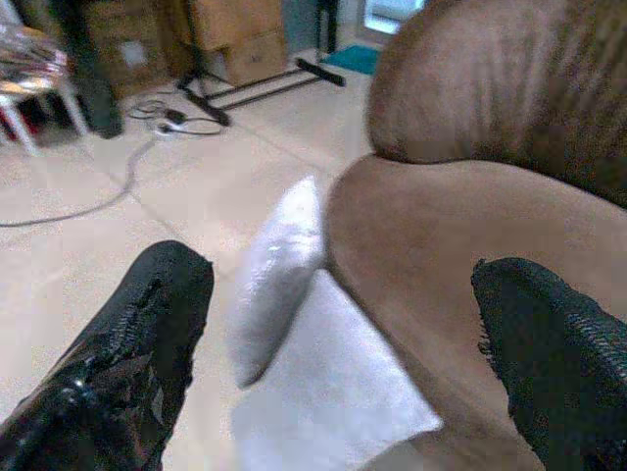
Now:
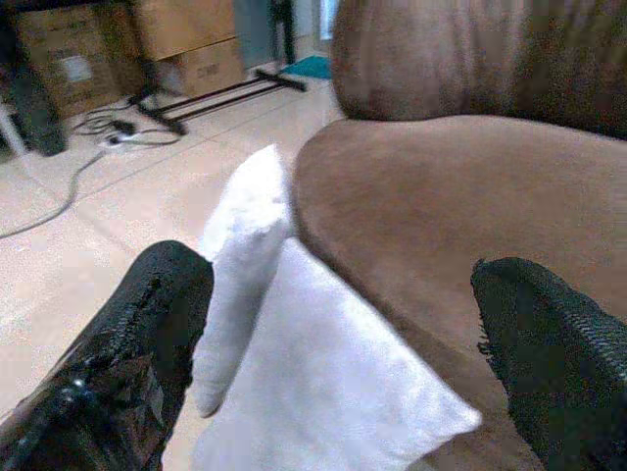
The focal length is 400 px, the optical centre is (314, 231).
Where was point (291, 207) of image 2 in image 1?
[323, 237]
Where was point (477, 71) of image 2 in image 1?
[493, 128]
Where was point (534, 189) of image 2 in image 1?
[514, 252]
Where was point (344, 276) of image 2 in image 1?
[360, 305]
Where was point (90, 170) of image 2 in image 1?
[144, 157]
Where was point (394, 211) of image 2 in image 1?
[402, 260]
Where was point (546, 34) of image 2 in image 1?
[555, 102]
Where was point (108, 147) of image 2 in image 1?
[160, 135]
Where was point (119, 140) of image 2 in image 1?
[170, 129]
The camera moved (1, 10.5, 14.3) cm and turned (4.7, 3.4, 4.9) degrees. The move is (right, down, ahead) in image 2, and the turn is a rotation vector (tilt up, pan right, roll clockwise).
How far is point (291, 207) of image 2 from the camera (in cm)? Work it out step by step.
Match in image 1: (323, 237)
Lens distortion: small
Without the rotation = (323, 237) rotated by (-4.7, -3.4, -4.9) degrees = (301, 270)
Shift in y = 270 - 207 = 63 px
Pixels from centre = 270 - 231 = 39 px
Depth = (focal length * move down - pixels from centre * move ahead) / shift = (400 * 10.5 - 39 * 14.3) / 63 = (4200 - 557.7) / 63 = 3642.3 / 63 = 57.8 cm
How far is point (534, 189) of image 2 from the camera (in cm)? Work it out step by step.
Match in image 1: (514, 252)
Lens distortion: small
Without the rotation = (514, 252) rotated by (-4.7, -3.4, -4.9) degrees = (489, 268)
Shift in y = 268 - 189 = 79 px
Pixels from centre = 268 - 231 = 37 px
Depth = (focal length * move down - pixels from centre * move ahead) / shift = (400 * 10.5 - 37 * 14.3) / 79 = (4200 - 529.1) / 79 = 3670.9 / 79 = 46.5 cm
